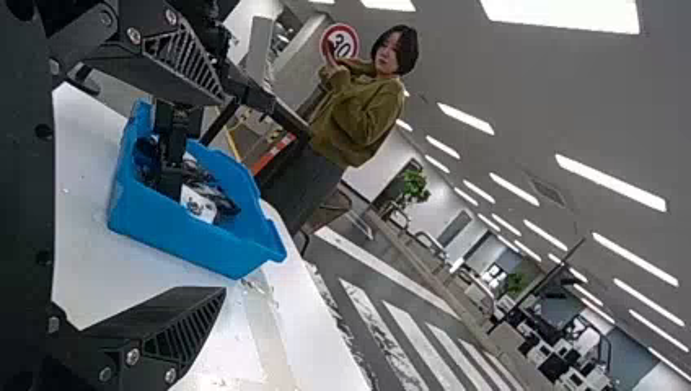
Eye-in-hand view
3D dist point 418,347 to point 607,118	107.8in.
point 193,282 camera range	17.1in.
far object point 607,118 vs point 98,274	Point 607,118.
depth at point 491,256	246.1in.
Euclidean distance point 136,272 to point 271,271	10.3in.
